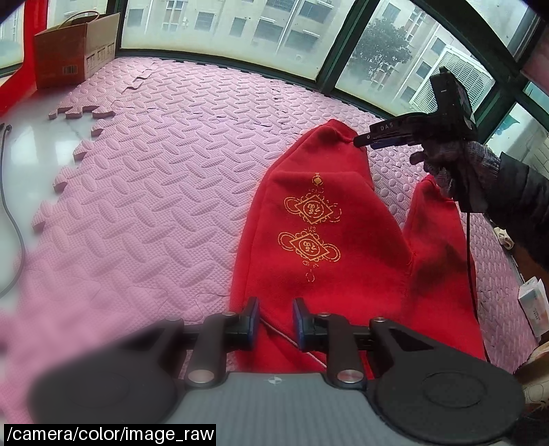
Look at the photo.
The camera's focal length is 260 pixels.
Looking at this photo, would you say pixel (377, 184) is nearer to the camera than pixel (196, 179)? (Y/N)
N

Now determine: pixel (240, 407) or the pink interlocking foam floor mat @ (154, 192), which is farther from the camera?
The pink interlocking foam floor mat @ (154, 192)

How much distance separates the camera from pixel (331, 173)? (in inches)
~10.7 inches

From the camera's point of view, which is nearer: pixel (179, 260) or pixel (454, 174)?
Pixel (179, 260)

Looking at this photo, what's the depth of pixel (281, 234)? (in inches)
~8.8 inches

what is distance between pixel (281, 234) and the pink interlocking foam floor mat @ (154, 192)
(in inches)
~5.2 inches

